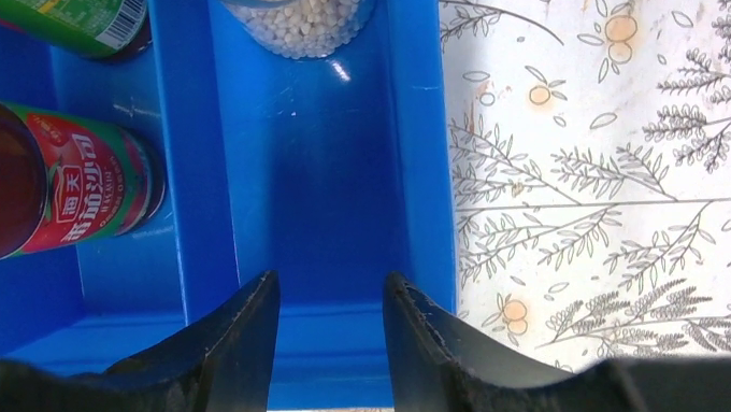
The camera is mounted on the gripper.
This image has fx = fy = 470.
How far forward, along the gripper's axis, is the labelled bottle @ (6,180) from the tips of the jaws, in cm? Tell me briefly.
Still 1.6 cm.
Lateral shift needed to align the end effector with the labelled bottle @ (6,180), in cm? Tell me briefly.
9.6 cm to the left, approximately.
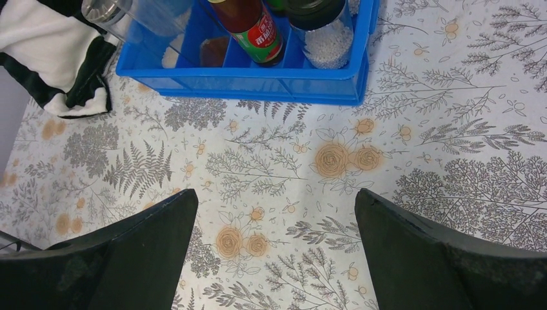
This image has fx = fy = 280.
How far forward, along the gripper's axis, is the labelled bottle @ (244,15) from the tips of the jaws, in cm? Tell me briefly.
Still 22.9 cm.
Lateral shift needed to align the end effector with the labelled bottle @ (244,15), in cm? Tell me briefly.
3.4 cm to the left, approximately.
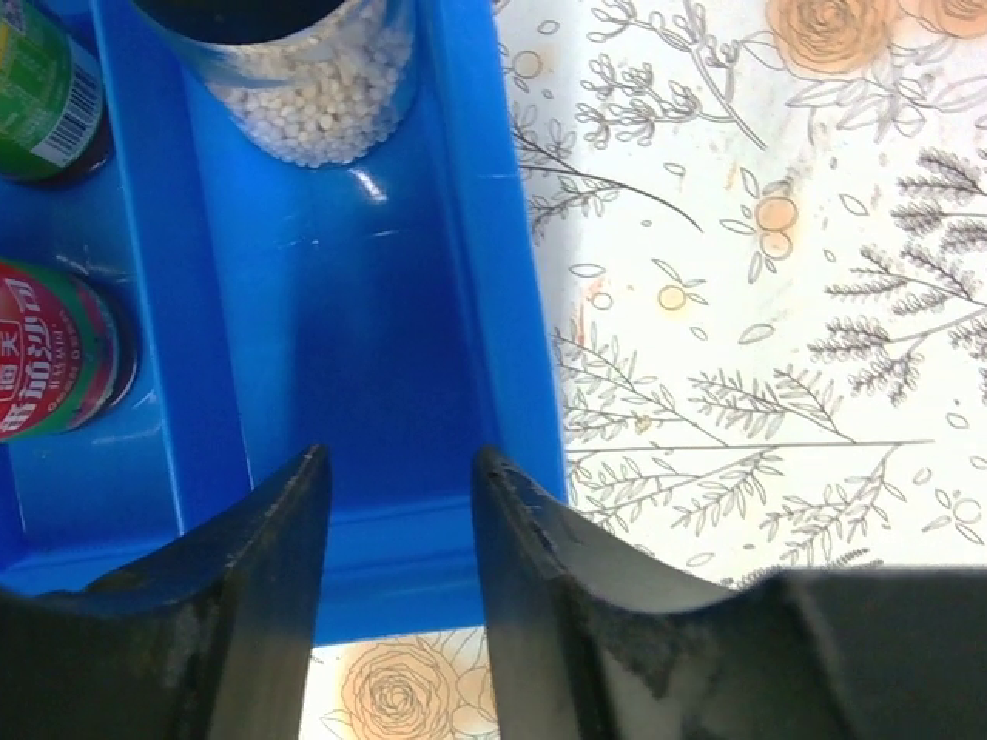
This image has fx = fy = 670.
How far forward, along the gripper's axis, is the tray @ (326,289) from the tips of the jaws, in cm? Tell me briefly.
Still 8.1 cm.
Lateral shift needed to align the end effector with the tray, in cm? Tell me briefly.
2.4 cm to the left, approximately.
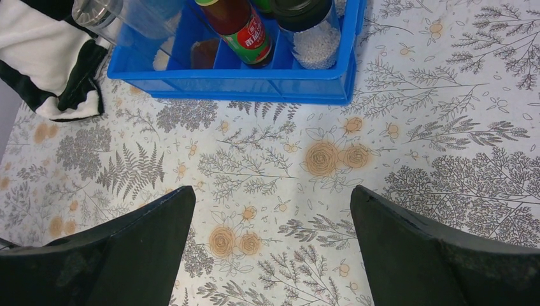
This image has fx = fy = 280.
How far forward, along the gripper's axis, is the labelled bottle @ (233,17) from the tips of the jaws, in cm? Tell me briefly.
Still 22.7 cm.
Lateral shift needed to align the end effector with the labelled bottle @ (233,17), in cm? Tell me briefly.
4.2 cm to the left, approximately.
